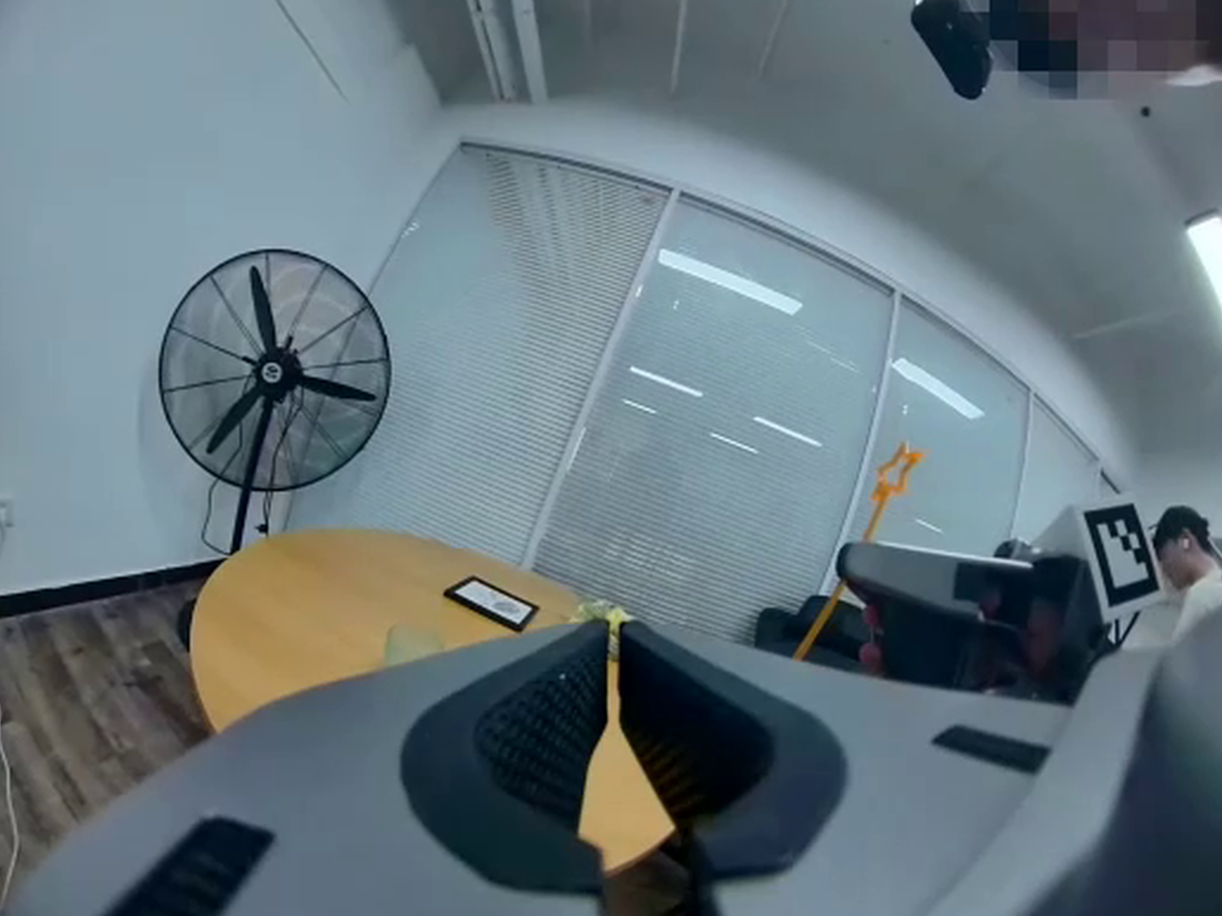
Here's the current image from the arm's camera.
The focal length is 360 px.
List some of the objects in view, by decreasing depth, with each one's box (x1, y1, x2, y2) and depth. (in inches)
black office chair: [752, 596, 871, 672], 43.6 in
black framed card: [444, 577, 539, 631], 31.6 in

